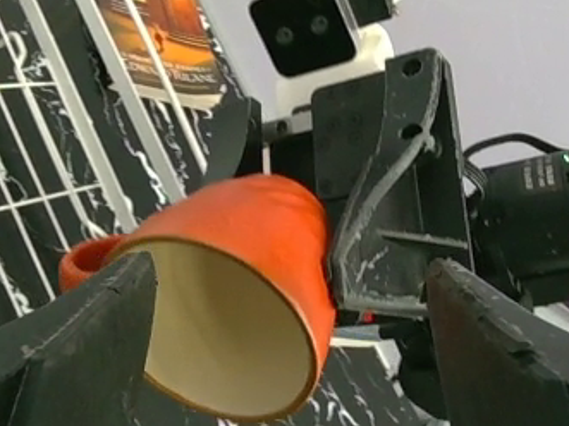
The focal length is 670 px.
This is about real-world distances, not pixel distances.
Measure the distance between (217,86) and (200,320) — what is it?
1.755ft

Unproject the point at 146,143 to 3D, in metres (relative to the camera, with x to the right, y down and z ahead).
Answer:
(-0.096, -0.049, 0.469)

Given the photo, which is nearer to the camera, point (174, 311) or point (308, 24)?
point (174, 311)

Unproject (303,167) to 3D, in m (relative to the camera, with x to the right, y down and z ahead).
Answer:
(0.009, -0.020, 0.298)

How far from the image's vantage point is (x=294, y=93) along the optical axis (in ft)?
1.00

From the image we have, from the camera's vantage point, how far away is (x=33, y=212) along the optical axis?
49.5cm

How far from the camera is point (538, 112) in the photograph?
70.6cm

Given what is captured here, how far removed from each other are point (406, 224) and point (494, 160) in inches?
21.54

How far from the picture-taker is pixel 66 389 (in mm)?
94

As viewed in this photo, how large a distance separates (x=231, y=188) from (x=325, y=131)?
3.83 inches

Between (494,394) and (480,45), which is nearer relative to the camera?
(494,394)

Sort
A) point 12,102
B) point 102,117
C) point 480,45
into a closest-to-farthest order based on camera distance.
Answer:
point 12,102 → point 102,117 → point 480,45

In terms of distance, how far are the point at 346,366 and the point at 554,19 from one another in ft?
1.39

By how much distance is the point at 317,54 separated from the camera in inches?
11.70

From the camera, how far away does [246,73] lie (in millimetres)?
870

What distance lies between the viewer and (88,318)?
0.10m

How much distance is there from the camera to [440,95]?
0.830ft

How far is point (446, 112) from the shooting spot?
0.25m

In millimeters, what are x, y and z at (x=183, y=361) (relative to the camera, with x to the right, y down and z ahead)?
(-28, 41, 188)

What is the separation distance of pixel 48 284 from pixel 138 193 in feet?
0.43

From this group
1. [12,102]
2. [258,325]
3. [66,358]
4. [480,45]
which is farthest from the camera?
[480,45]

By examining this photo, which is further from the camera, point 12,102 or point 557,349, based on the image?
point 12,102

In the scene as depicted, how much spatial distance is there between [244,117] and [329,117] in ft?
0.12
